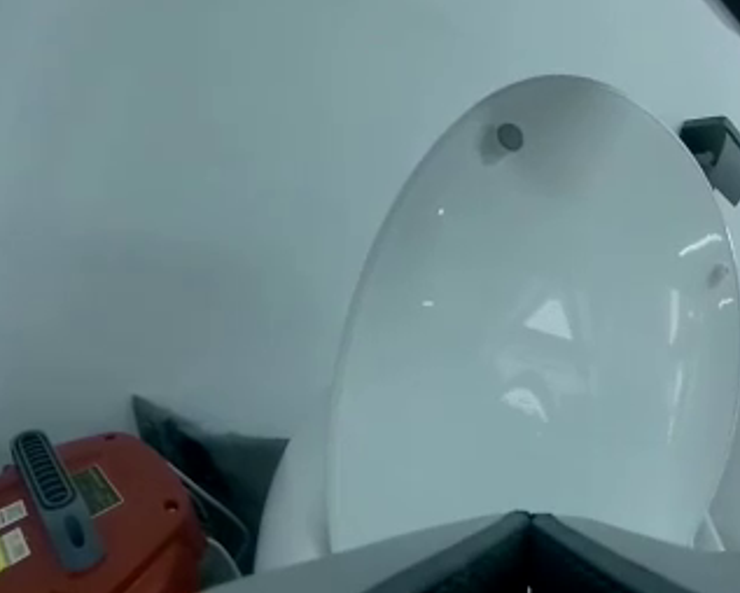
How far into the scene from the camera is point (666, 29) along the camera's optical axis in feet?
1.52

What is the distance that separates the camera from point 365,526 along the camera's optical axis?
0.473 ft

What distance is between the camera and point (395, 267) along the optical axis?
0.15 m

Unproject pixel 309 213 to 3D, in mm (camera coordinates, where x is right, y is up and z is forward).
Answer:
(-80, 106, 488)

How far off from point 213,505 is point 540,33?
2.578ft

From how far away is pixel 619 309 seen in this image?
195 millimetres

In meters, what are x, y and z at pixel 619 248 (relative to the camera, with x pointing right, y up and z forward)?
(0.160, 0.038, 0.195)

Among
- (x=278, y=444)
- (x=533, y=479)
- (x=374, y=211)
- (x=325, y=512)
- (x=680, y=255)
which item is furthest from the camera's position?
(x=374, y=211)

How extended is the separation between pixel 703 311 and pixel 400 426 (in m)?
0.28

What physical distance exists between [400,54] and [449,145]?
392 mm

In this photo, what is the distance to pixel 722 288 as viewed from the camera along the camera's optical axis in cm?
21.5

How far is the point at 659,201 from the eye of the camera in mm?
203

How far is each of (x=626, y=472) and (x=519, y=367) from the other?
14.6cm

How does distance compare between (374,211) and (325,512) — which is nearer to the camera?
(325,512)

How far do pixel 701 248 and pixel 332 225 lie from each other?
0.43 meters

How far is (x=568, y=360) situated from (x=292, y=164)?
0.42 metres

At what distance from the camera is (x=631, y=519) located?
0.20 m

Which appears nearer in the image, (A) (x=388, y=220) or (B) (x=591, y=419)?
(A) (x=388, y=220)

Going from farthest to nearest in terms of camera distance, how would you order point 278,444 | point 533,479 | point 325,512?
point 278,444, point 533,479, point 325,512

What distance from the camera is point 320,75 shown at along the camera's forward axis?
457 millimetres

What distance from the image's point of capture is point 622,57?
0.47 metres

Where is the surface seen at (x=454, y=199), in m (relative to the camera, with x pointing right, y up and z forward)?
(0.037, 0.046, 0.162)

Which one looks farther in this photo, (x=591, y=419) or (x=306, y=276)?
(x=306, y=276)
